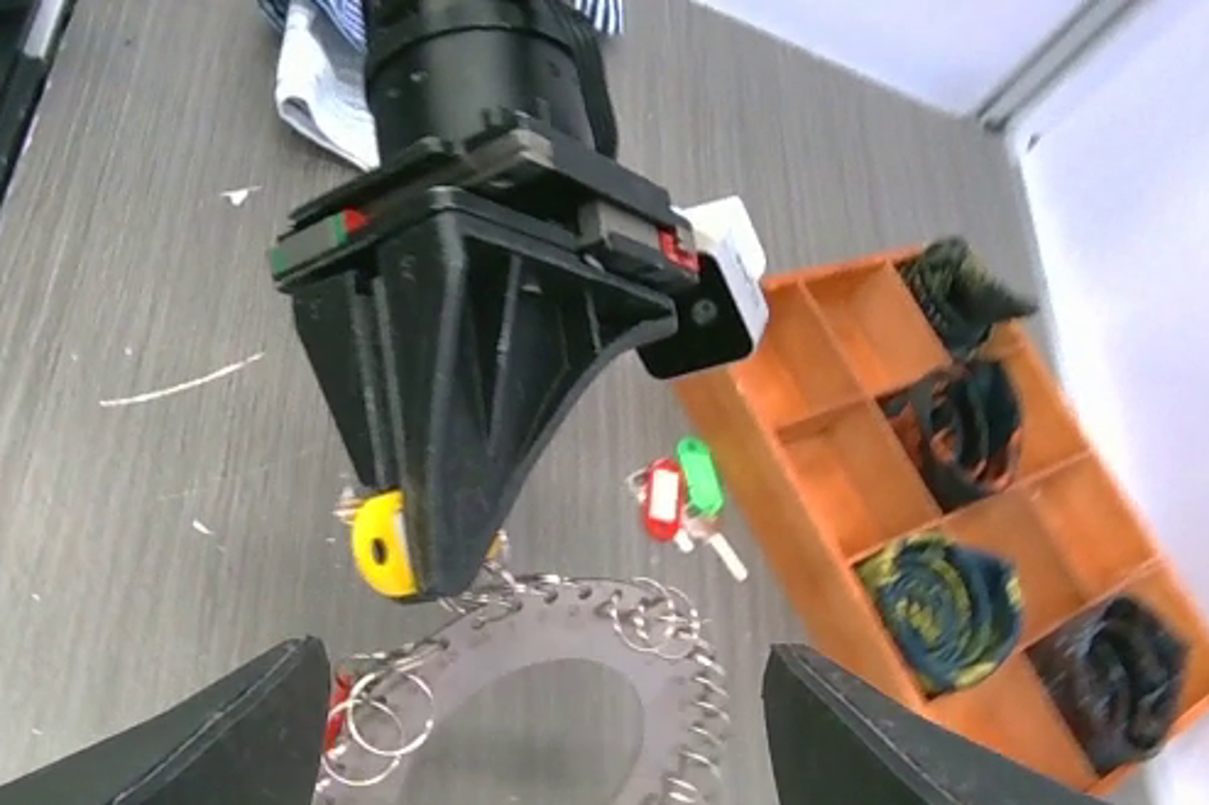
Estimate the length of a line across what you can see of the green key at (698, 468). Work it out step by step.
Real size ≈ 4.9 cm
Edges: (689, 436), (711, 514)
Size in pixels = √((711 - 689)² + (514 - 436)²) = 81 px
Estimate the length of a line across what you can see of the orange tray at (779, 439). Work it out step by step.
Real size ≈ 34.4 cm
Edges: (787, 274), (1108, 790)
Size in pixels = √((1108 - 787)² + (790 - 274)²) = 608 px
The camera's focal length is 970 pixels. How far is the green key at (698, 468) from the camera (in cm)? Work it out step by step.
Distance from the camera = focal length × real size / size in pixels = 970 × 4.9 / 81 = 58.7 cm
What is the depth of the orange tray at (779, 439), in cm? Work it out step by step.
Distance from the camera = focal length × real size / size in pixels = 970 × 34.4 / 608 = 54.9 cm
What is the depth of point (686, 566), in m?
0.527
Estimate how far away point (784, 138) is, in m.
0.716
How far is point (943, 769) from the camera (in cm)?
9.3
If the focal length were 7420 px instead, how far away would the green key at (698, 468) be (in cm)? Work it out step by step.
Distance from the camera = focal length × real size / size in pixels = 7420 × 4.9 / 81 = 448.9 cm
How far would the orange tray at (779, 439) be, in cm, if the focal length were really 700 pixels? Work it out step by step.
Distance from the camera = focal length × real size / size in pixels = 700 × 34.4 / 608 = 39.6 cm
